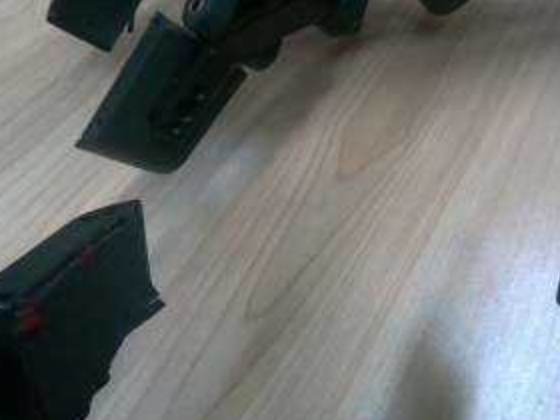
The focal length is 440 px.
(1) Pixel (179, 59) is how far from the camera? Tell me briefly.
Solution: The distance between the lens and pixel (179, 59) is 0.100 m.
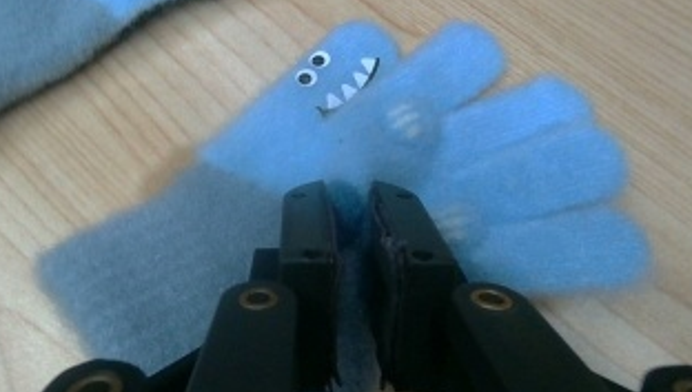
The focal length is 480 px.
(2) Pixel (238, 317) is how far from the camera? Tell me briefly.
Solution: The distance between the lens and pixel (238, 317) is 0.064 m.
